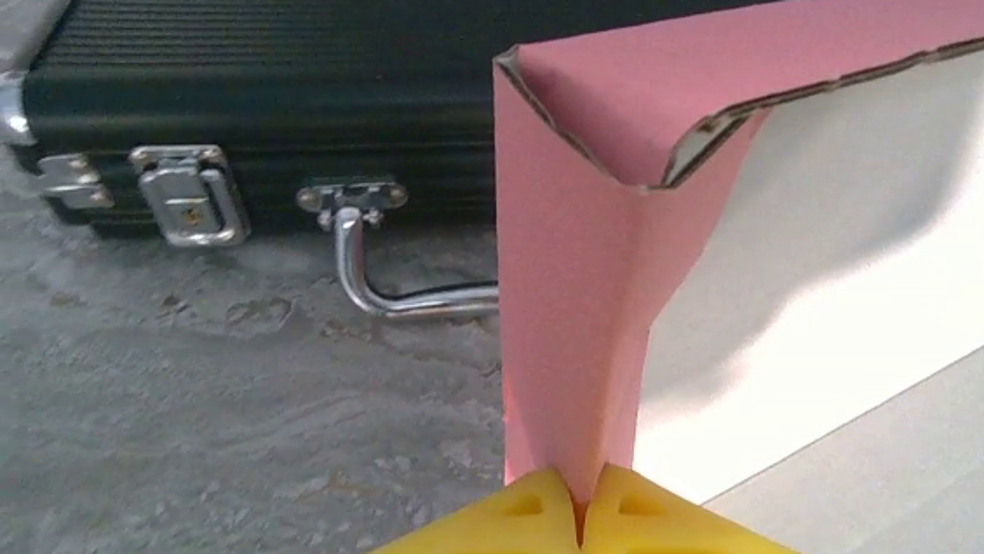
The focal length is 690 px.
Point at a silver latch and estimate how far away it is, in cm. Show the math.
Position in the image: (187, 187)
Edge pixels: (151, 208), (232, 180)
Size in pixels = sqrt((232 - 151)**2 + (208 - 180)**2) = 86 px
Real size ~ 2.8 cm
Depth = focal length * real size / size in pixels = 690 * 2.8 / 86 = 22.5 cm
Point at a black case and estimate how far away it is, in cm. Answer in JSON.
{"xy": [281, 21], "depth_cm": 22.7}
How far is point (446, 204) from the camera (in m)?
0.240
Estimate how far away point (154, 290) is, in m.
0.231
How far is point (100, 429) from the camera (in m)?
0.198
